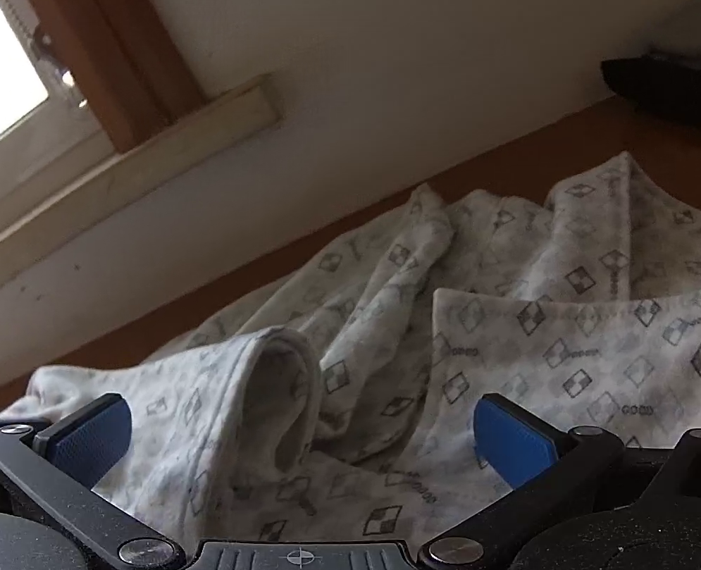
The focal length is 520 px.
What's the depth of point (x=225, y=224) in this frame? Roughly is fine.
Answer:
14 inches
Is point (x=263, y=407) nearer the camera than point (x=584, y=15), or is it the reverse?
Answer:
Point (x=263, y=407)
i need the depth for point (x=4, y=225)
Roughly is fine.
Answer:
17 inches
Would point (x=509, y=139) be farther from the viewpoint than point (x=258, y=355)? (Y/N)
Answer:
Y
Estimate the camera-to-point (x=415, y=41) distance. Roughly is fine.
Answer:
12 inches
